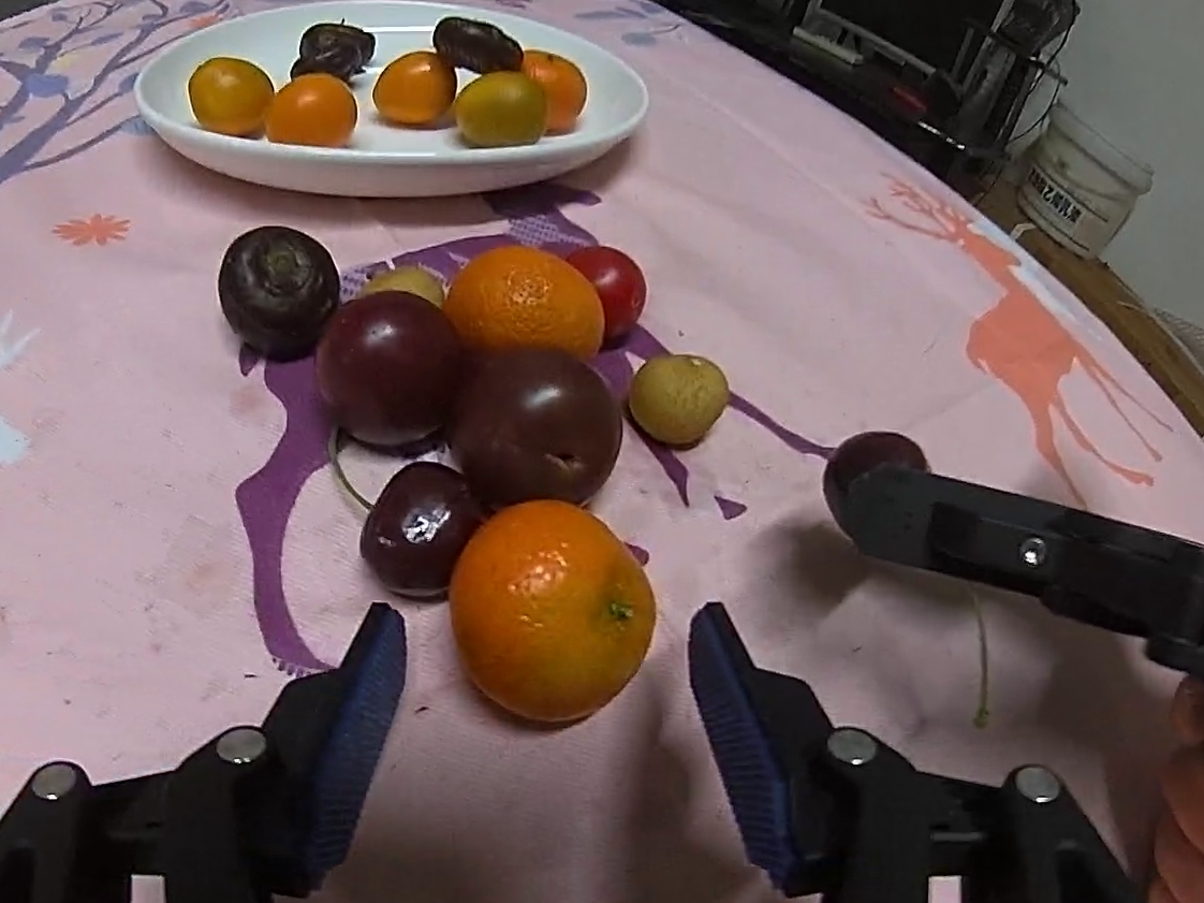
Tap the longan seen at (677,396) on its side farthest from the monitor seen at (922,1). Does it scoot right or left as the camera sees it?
right

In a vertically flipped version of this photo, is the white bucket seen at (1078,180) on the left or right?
right

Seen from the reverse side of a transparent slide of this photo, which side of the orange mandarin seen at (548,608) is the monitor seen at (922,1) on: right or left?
left

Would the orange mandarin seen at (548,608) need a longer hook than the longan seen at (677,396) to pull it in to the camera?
no

